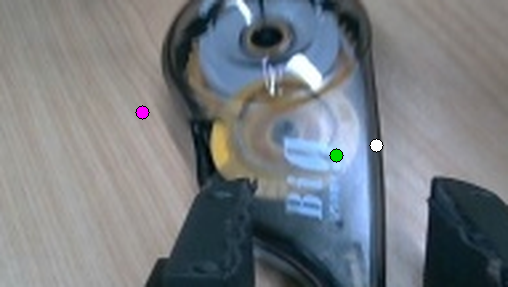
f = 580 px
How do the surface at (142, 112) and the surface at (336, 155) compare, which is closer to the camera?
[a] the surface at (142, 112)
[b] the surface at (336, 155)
b
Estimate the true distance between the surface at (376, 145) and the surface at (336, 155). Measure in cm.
0.8 cm.
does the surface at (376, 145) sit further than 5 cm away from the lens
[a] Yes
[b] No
a
